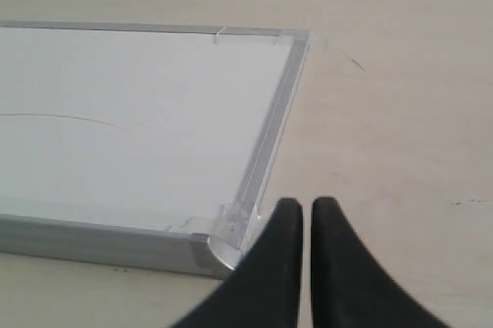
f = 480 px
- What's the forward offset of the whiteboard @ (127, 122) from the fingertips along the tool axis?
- Approximately 29.3 centimeters.
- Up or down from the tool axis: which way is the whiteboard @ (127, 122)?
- Down.
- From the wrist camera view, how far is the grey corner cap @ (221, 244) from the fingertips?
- Approximately 19.3 centimeters.
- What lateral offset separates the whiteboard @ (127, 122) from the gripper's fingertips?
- Left: 15.8 centimeters.
